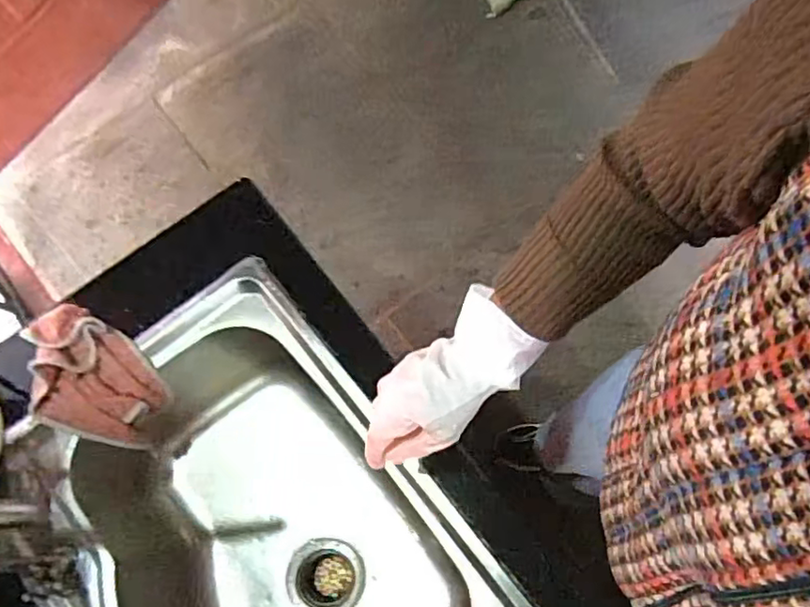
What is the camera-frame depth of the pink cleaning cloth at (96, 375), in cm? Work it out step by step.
Opposite edges: (85, 309), (85, 438)
Physical size across the view ≈ 15.5 cm
Size in pixels = 438 − 309 = 129 px
Focal length ≈ 620 px
Depth = focal length × physical size ÷ size in pixels = 620 × 15.5 ÷ 129 = 74.5 cm
